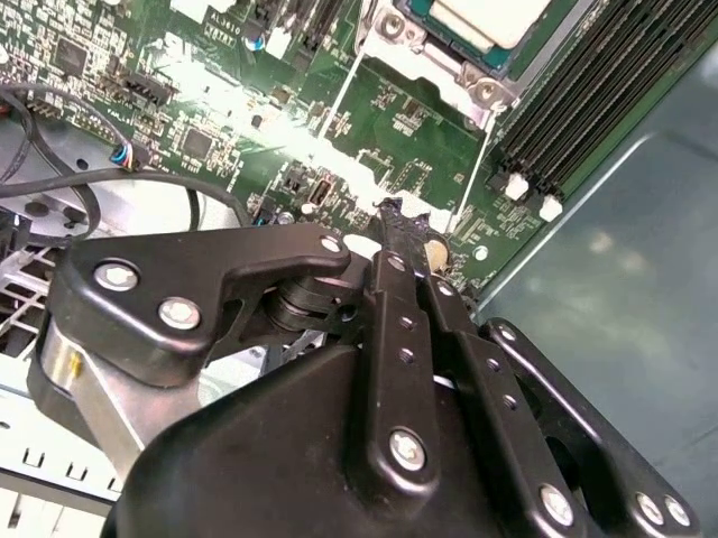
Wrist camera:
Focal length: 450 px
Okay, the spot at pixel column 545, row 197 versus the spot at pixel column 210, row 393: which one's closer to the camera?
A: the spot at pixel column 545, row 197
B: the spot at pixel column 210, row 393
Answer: B: the spot at pixel column 210, row 393
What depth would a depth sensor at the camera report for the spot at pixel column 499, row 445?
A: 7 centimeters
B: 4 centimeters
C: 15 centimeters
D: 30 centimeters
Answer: A: 7 centimeters
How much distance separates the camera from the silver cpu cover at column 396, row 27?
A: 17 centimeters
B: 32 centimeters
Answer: A: 17 centimeters
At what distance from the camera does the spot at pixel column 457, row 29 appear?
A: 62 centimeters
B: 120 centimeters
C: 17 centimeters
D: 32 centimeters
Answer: C: 17 centimeters
